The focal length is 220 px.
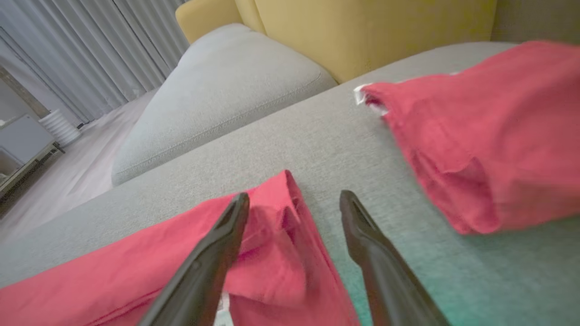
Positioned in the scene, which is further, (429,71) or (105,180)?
(105,180)

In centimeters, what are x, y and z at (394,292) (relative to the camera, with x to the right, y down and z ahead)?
(2.8, 3.0, 6.0)

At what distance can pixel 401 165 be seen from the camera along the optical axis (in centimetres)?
15.2

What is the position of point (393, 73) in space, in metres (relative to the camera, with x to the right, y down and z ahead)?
(0.137, -0.143, 0.294)

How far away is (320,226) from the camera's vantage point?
138 mm

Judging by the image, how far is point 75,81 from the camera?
9.295 ft

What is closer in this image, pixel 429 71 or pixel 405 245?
pixel 405 245

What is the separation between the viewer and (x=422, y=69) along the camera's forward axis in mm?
272

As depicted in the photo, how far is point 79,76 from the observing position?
9.247ft

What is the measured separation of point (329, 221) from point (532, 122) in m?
0.112

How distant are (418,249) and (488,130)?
6.5 cm

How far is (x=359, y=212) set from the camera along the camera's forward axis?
89 millimetres

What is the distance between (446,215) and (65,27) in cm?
410.3

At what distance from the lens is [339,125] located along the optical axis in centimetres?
21.4

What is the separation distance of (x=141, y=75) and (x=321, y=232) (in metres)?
3.832

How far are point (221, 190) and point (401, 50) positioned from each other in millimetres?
407

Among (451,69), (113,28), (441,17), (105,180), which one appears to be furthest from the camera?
(113,28)

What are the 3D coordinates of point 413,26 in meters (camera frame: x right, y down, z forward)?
(0.211, -0.267, 0.374)

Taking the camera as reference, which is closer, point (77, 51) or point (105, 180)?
point (105, 180)

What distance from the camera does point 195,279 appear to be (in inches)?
2.55

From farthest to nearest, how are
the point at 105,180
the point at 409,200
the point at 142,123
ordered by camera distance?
the point at 105,180 → the point at 142,123 → the point at 409,200

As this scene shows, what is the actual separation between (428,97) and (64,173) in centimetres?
256.6

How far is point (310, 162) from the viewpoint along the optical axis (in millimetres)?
185
